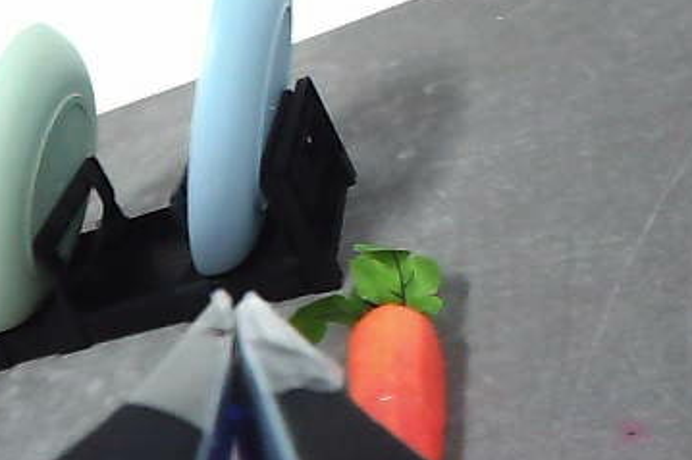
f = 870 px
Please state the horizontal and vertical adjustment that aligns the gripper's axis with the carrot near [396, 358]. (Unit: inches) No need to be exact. The gripper should go 3 inches right and 5 inches down.
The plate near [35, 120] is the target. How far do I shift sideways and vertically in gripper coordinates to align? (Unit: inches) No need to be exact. To line the gripper up with the plate near [35, 120] in its own frame, it should move 4 inches left and 3 inches down.
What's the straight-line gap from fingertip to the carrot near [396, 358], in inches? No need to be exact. My estimate: 10 inches.
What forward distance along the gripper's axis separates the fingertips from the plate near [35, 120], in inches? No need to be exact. About 13 inches.
